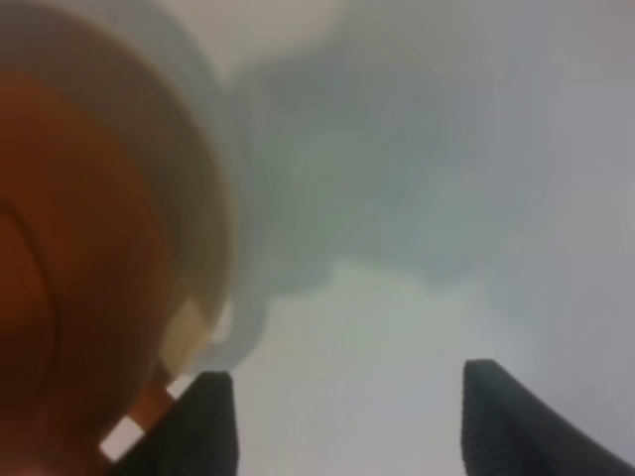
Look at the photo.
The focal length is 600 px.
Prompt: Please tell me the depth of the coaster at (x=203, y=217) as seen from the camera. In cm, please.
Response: 15.8 cm

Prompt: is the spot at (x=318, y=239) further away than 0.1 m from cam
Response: yes

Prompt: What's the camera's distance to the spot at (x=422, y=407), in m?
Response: 0.188 m

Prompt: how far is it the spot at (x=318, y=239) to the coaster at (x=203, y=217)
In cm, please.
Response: 3.2 cm

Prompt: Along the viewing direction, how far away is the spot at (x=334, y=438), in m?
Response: 0.188 m

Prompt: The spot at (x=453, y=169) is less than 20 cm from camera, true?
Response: yes

